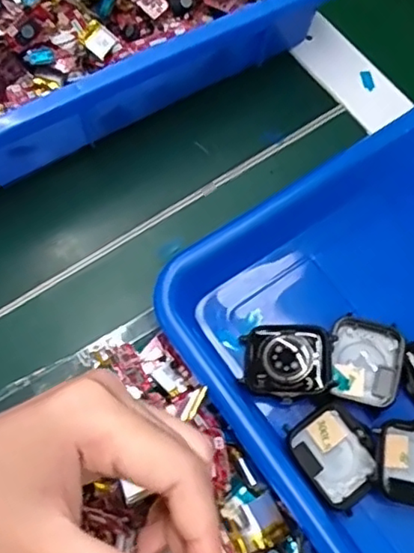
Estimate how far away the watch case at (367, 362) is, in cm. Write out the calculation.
Opposite edges: (367, 320), (367, 406)
Actual size ≈ 4.3 cm
Size in pixels = 406 − 320 = 86 px
Focal length ≈ 600 px
Depth = focal length × actual size ÷ size in pixels = 600 × 4.3 ÷ 86 = 30.0 cm
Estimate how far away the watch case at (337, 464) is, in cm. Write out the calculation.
Opposite edges: (303, 420), (367, 492)
Actual size ≈ 4.6 cm
Size in pixels = √((367 − 303)² + (492 − 420)²) = 96 px
Depth = focal length × actual size ÷ size in pixels = 600 × 4.6 ÷ 96 = 28.8 cm
